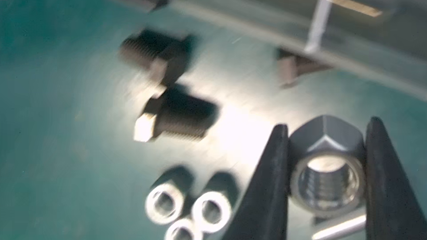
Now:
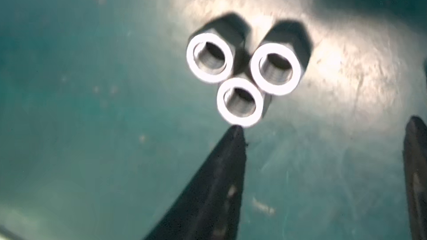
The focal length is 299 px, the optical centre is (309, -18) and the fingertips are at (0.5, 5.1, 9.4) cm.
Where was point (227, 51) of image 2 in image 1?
[177, 199]
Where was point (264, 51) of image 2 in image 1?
[203, 198]
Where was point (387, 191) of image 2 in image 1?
out of view
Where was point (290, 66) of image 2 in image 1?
[220, 210]
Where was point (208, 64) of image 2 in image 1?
[162, 210]
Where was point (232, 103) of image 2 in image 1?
out of view
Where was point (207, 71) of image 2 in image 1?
[160, 216]
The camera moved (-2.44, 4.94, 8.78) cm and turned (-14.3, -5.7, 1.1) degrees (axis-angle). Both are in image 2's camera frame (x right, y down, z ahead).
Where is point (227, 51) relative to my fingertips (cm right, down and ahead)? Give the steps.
Same point in image 1: (177, 199)
Lens distortion: small, but non-square pixels can throw off triangulation
Depth by eye: about 13.5 cm
Right of the camera: about -3.7 cm
Down from the camera: about 2.9 cm
From the fingertips = (right, down, depth) - fingertips = (-3.7, 2.9, 13.5) - (0.5, 5.1, 9.4) = (-4.2, -2.2, 4.1) cm
Between the fingers? no
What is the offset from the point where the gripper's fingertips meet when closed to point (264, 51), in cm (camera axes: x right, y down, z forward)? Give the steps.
Same point in image 1: (203, 198)
Lens distortion: small, but non-square pixels can throw off triangulation
Depth by eye: about 13.0 cm
Right of the camera: about -2.0 cm
Down from the camera: about 2.8 cm
From the fingertips = (right, down, depth) - fingertips = (-2.0, 2.8, 13.0) - (0.5, 5.1, 9.4) = (-2.5, -2.3, 3.6) cm
Between the fingers? no
